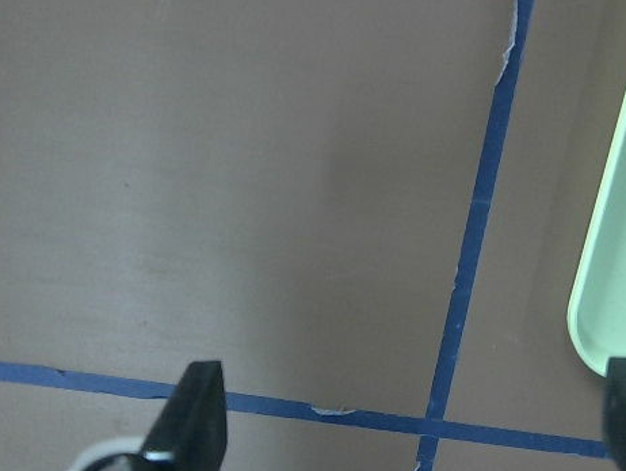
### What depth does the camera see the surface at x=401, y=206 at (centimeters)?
About 30.2 centimeters.

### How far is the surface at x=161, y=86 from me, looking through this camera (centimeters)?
About 29.3 centimeters.

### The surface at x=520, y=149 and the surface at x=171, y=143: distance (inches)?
About 6.5 inches.

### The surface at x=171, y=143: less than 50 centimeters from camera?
Yes.

